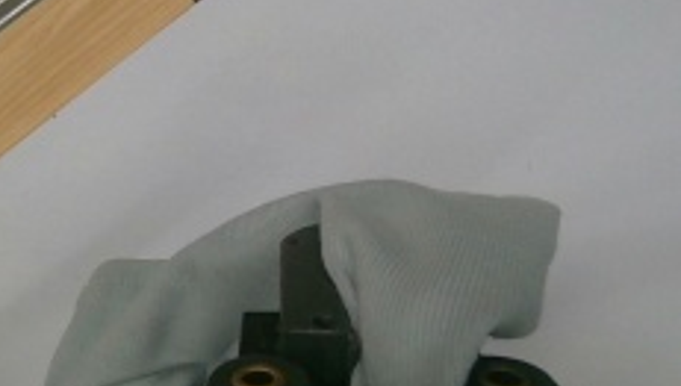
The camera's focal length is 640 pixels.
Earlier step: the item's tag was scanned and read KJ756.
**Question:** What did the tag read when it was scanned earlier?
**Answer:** KJ756

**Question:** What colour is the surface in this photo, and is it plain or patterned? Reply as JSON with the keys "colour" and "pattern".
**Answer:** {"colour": "white", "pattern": "plain"}

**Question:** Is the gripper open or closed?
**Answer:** Closed, or nearly so, on the fabric.

**Question:** Estimate the distance from the camera to the point at 423,54. Use centimeters. Leave out the unit.
**Answer:** 40.0

**Question:** Which is the closer of the two, the point at 614,381 or the white tabletop near 611,78?
**Answer:** point at 614,381

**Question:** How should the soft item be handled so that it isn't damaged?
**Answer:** Grip it gently and avoid snagging it.

